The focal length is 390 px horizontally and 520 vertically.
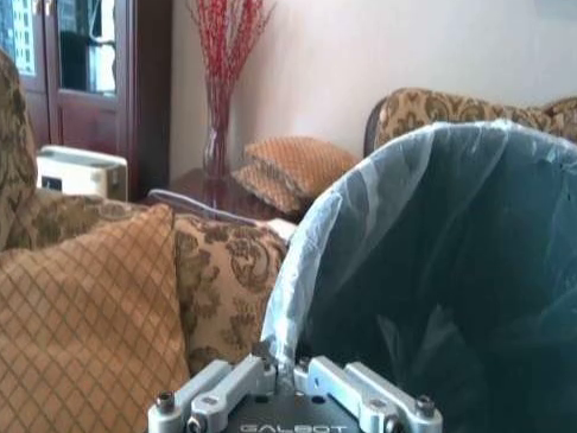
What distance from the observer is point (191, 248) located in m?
0.806

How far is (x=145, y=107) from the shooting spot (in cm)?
188.2

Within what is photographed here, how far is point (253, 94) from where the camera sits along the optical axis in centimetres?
209.5

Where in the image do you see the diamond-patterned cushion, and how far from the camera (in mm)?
(43, 363), 575 mm

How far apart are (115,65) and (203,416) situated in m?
1.904

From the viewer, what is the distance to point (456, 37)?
6.380 ft

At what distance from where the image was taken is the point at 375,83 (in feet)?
6.609

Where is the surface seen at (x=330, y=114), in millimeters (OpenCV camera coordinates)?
(217, -406, 2062)

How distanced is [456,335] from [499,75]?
1986 mm

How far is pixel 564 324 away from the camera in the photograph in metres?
0.242

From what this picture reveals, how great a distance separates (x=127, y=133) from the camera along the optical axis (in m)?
1.809

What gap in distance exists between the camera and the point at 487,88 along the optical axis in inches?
77.29

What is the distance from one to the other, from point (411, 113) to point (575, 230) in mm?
1599

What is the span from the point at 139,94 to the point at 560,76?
6.587 ft

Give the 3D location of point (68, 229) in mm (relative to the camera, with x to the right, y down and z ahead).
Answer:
(-488, 21, 818)

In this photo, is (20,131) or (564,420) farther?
(20,131)

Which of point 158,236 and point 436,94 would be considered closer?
point 158,236
